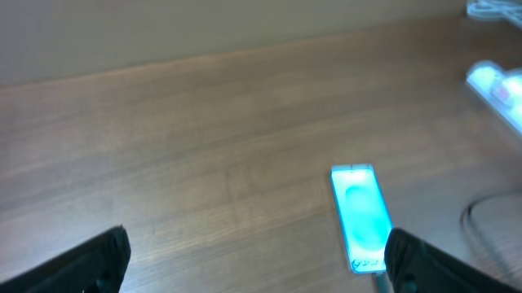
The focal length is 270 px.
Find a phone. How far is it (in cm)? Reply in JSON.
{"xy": [367, 226], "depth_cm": 36.2}
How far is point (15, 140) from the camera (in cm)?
41.0
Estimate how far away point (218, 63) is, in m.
0.525
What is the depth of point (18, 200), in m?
0.361
